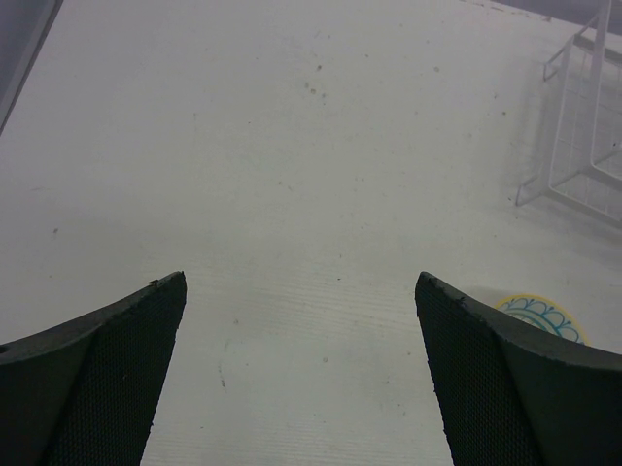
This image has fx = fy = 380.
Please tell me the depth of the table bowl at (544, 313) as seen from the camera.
37 centimeters
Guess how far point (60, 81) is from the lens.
41 centimeters
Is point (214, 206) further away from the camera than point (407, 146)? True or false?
false
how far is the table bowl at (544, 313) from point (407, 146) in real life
24 centimeters
